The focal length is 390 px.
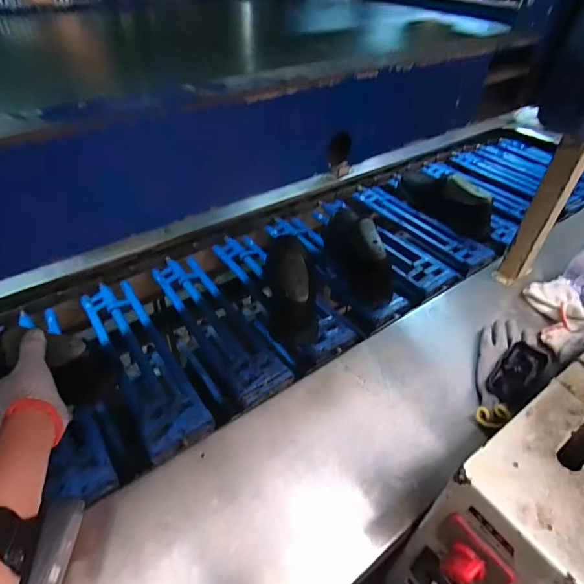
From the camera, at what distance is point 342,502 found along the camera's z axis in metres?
0.463

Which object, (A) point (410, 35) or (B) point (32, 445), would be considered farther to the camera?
(A) point (410, 35)

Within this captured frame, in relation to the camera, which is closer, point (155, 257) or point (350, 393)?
point (350, 393)

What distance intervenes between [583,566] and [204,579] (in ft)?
1.123

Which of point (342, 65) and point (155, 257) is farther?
point (155, 257)

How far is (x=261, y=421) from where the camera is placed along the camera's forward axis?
20.70 inches

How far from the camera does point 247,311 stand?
995mm

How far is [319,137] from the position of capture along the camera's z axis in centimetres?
31.1

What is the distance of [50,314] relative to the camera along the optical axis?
716 millimetres

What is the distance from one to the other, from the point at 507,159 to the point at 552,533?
1293mm

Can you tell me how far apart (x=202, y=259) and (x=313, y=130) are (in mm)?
719

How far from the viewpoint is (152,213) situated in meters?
0.268

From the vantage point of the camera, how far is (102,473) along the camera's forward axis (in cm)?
51.0

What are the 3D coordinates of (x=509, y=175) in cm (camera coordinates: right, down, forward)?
(67.9, -36.2, 122.0)

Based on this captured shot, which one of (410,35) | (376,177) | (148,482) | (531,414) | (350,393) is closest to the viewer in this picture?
(531,414)

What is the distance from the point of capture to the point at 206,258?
98.0cm

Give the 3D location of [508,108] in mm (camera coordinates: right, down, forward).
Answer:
(258, -219, 467)

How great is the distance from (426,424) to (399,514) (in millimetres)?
123

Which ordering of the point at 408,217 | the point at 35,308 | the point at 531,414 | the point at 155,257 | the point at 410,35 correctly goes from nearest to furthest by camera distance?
the point at 531,414 → the point at 410,35 → the point at 35,308 → the point at 155,257 → the point at 408,217

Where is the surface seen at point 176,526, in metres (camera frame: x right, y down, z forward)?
(-0.129, 0.262, 0.438)

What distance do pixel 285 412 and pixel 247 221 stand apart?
1.786ft

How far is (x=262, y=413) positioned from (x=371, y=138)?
37.3cm

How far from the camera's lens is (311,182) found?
1019 mm
